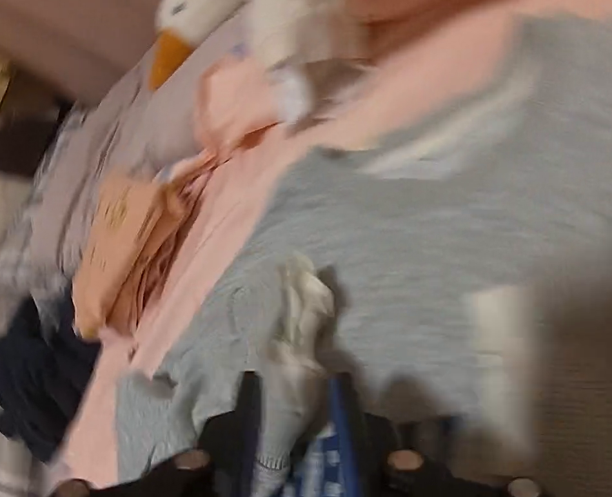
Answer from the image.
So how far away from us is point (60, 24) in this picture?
Approximately 98.8 centimetres.
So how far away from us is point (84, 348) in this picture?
Approximately 46.7 centimetres.
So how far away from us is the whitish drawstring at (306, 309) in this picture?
Approximately 18.2 centimetres.
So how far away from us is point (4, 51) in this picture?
Approximately 100.8 centimetres.
